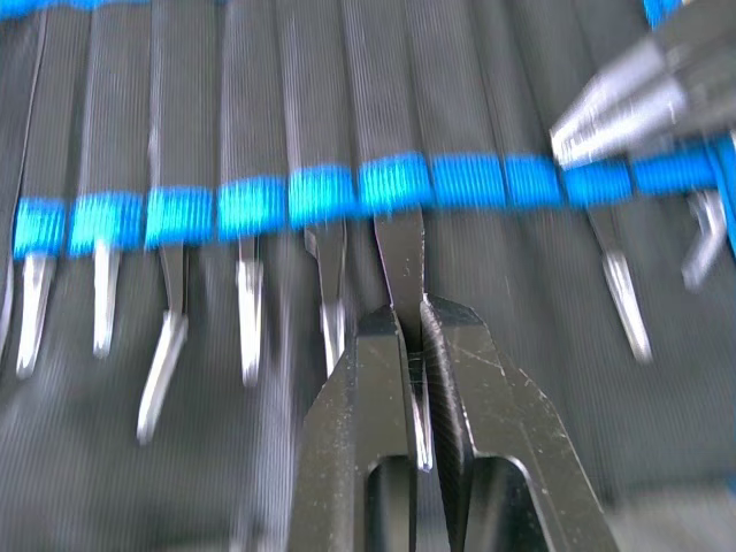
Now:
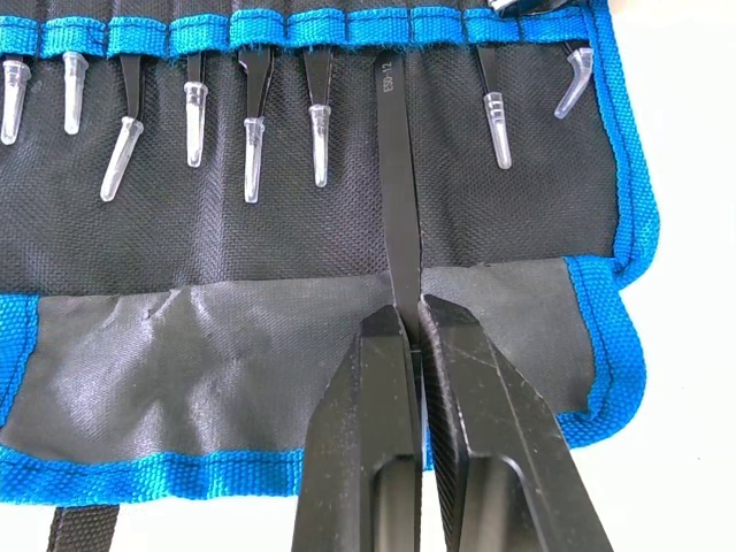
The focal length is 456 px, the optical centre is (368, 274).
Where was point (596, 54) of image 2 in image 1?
[726, 202]
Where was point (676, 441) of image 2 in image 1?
out of view
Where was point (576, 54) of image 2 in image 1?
[704, 206]
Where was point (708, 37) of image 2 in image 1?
out of view
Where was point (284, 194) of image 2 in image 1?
hidden
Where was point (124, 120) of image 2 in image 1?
[166, 319]
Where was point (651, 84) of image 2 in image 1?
out of view
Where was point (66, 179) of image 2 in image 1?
[94, 398]
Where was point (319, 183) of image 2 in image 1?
hidden
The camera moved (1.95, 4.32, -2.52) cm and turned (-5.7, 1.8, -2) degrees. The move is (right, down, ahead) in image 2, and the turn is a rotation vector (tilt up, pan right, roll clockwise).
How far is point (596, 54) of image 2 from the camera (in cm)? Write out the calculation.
Same point in image 1: (726, 202)
Lens distortion: small
Without the rotation = (726, 202) rotated by (5.7, -1.8, 2) degrees = (713, 169)
Disparity in x = 713 - 596 = 117 px
Pixels from centre = 713 - 368 = 345 px
Depth = (focal length · move right - pixels from centre · move ahead) / disparity = (456 · 1.95 - 345 · (-2.52)) / 117 = (889.2 - (-869.4)) / 117 = 1758.6 / 117 = 15.0 cm
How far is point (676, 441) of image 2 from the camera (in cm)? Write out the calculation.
Same point in image 1: out of view, so can't triangulate
Depth by eye ≈ 11.2 cm
